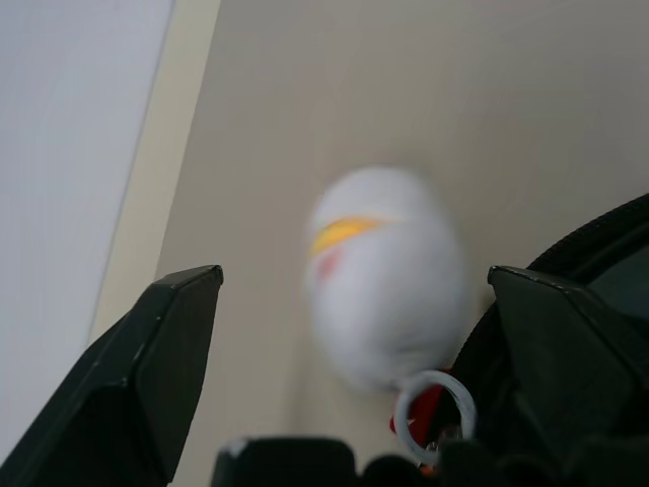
(1) Need depth of point x=374, y=300 from the camera. Use mm. Roughly is fine.
Solution: I'd estimate 117 mm.
(2) How far are point x=526, y=405 and point x=129, y=330 from each other? Use mm. Roughly is fine.
Solution: About 84 mm.
(3) How much distance separates the camera from point x=506, y=345? Use mm. Roughly is fine.
Solution: About 100 mm.
(4) What depth does the camera see point x=544, y=283 at? Use mm. Roughly is fine.
Solution: 81 mm.
